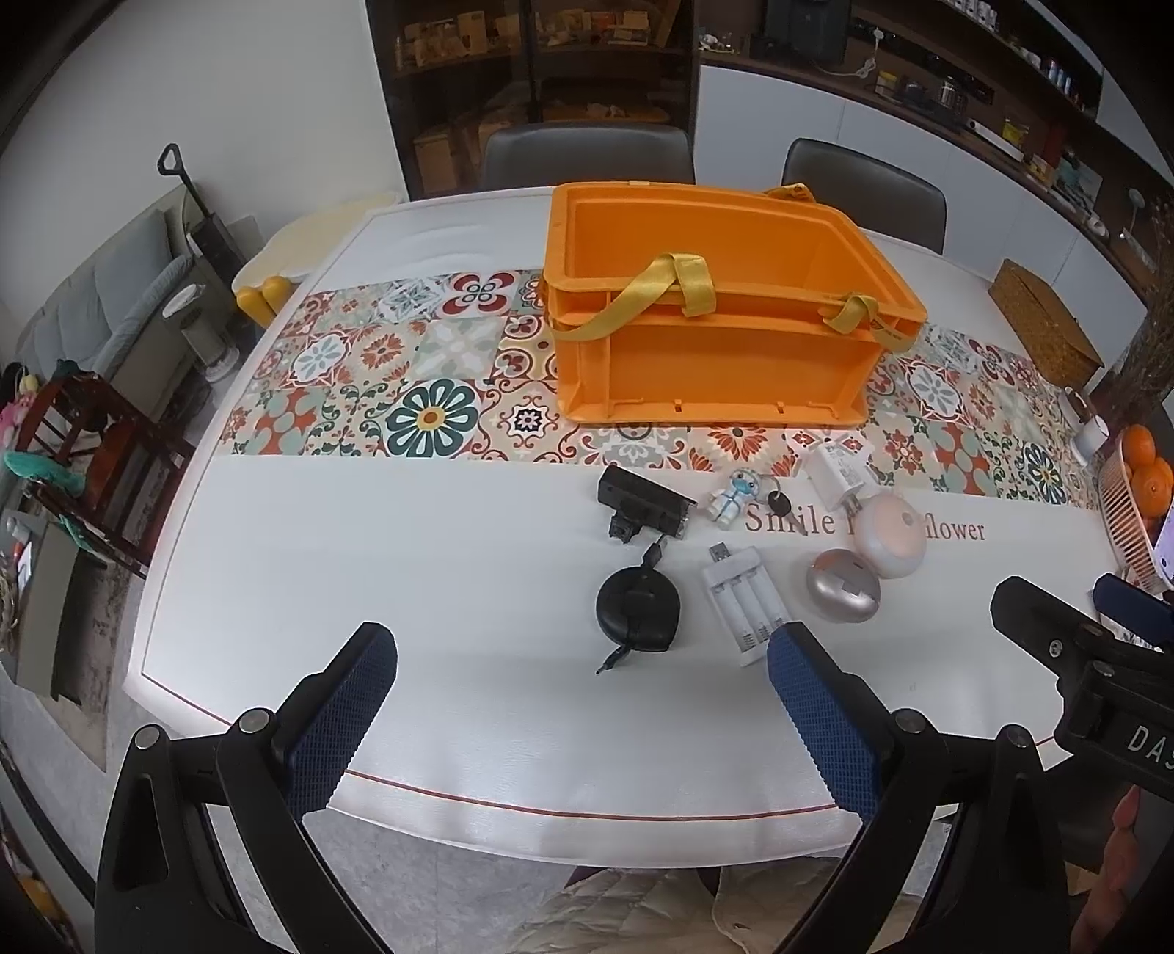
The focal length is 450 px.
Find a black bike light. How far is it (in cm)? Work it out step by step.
Pixel: (643, 507)
Opposite edges: (596, 492), (681, 532)
Size in pixels = sqrt((681 - 596)^2 + (532 - 492)^2) = 94 px
Real size: about 6.8 cm
Distance = focal length * real size / size in pixels = 450 * 6.8 / 94 = 32.6 cm
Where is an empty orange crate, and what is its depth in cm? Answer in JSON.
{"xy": [707, 323], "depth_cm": 27.6}
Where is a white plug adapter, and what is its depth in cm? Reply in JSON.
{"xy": [837, 470], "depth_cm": 31.3}
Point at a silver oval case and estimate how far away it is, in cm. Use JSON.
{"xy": [842, 595], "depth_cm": 27.4}
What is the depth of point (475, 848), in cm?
22.3
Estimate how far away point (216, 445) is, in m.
0.398
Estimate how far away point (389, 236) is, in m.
0.604
